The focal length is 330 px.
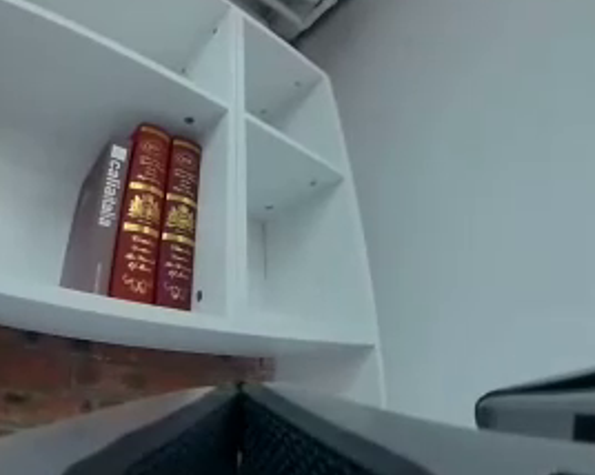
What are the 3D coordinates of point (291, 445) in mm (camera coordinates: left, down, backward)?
(0, 57, -85)

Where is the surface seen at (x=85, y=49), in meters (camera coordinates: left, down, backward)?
(0.256, -0.235, -0.325)

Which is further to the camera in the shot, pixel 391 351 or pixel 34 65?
pixel 391 351

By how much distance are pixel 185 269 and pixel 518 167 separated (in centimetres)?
80.4

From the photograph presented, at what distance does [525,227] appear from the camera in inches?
28.83

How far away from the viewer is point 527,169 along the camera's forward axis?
752mm

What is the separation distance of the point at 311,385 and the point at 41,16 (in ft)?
2.33

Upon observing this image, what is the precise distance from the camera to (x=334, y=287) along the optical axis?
61.6 cm

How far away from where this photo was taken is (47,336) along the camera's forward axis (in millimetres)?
427

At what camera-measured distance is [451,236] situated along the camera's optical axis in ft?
2.79

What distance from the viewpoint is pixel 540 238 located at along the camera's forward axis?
70.3 cm

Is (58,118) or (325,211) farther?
(325,211)

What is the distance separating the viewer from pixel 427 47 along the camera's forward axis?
1006 mm

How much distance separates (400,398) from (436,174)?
23.58 inches

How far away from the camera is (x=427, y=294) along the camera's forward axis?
0.85 m

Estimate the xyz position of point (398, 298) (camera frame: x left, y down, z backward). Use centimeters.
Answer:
(-27.4, 16.4, -90.6)

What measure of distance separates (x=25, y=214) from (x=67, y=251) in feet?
0.30

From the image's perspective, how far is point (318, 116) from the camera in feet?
2.48

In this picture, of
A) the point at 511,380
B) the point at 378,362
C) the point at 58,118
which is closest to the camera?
the point at 58,118

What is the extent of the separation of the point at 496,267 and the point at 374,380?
43.7cm

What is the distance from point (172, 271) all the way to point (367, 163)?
2.768ft

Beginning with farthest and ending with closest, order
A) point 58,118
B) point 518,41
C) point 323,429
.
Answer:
point 518,41, point 58,118, point 323,429

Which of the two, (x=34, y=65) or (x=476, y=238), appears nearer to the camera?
(x=34, y=65)
